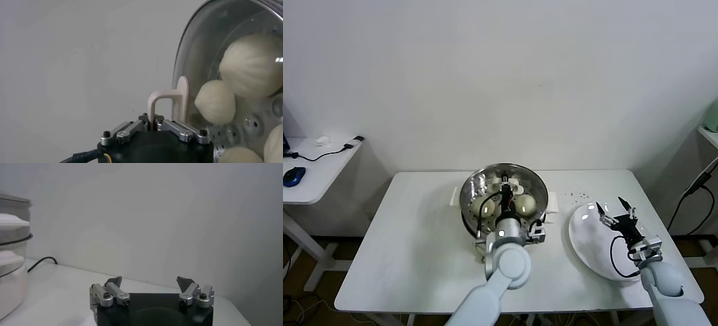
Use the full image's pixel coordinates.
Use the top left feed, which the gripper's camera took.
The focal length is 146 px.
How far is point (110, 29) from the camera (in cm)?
46.8
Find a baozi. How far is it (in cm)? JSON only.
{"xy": [252, 65], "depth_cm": 15.2}
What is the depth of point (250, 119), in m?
0.207
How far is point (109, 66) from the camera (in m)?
0.486
